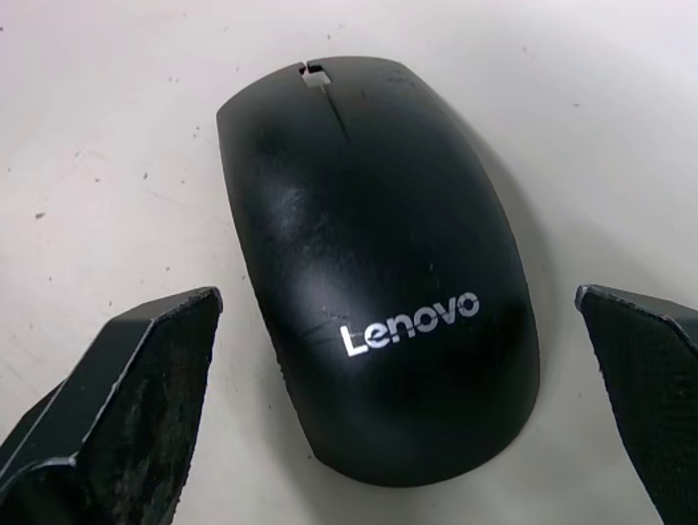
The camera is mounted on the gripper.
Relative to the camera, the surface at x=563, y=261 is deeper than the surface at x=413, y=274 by 2.7 centimeters.
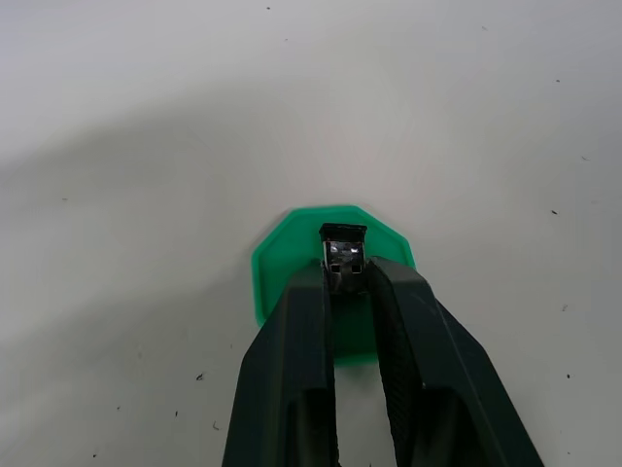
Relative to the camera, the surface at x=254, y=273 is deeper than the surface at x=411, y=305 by 3.6 centimeters.
